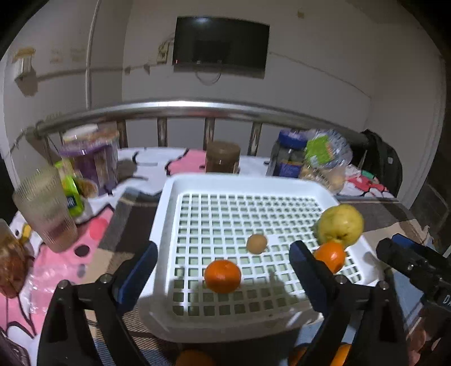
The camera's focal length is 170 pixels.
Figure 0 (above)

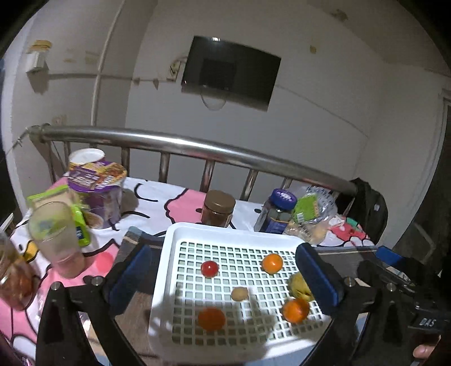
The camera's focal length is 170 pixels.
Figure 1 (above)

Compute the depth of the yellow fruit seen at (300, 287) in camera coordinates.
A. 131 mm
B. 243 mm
B.
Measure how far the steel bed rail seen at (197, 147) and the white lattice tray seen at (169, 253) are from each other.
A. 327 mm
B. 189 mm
A.
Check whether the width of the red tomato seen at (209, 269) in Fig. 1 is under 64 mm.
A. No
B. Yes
B.
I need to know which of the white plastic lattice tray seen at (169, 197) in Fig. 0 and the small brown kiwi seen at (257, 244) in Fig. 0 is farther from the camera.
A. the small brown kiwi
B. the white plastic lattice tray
B.
